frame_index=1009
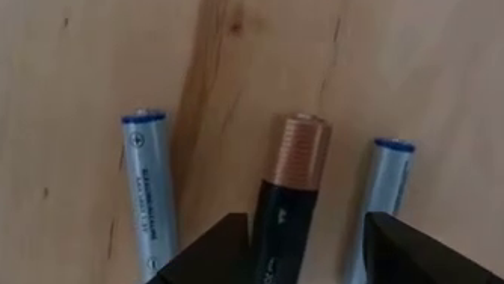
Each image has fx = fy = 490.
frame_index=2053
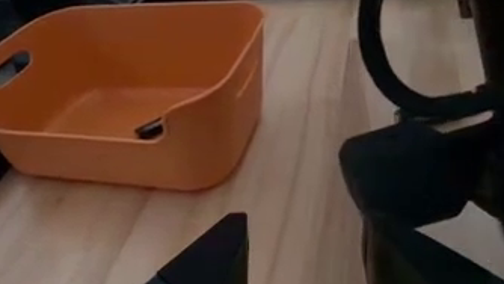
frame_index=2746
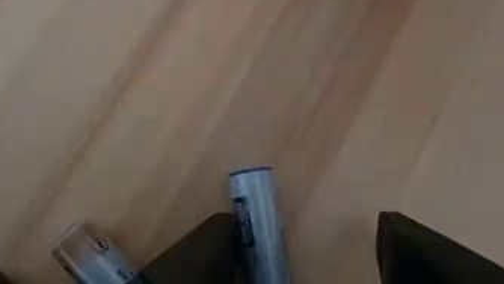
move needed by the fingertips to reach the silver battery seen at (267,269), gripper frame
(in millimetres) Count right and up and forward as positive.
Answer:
(-8, -3, -10)
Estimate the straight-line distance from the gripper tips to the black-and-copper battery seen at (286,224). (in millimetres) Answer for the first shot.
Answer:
6
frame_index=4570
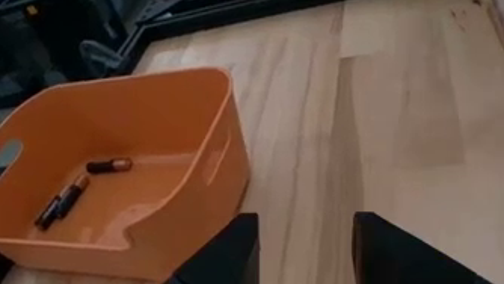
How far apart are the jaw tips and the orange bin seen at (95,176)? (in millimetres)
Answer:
357
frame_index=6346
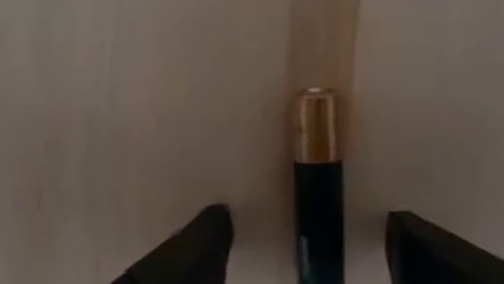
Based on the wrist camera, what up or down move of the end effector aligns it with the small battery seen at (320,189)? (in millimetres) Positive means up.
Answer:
15
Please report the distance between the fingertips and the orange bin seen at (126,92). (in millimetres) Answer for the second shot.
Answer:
357
